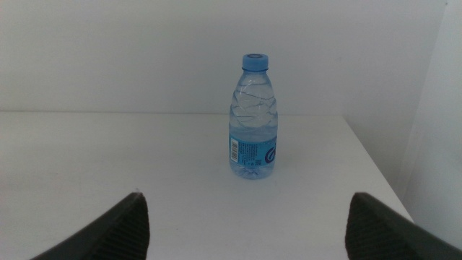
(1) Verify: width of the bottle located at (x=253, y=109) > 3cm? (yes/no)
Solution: Yes.
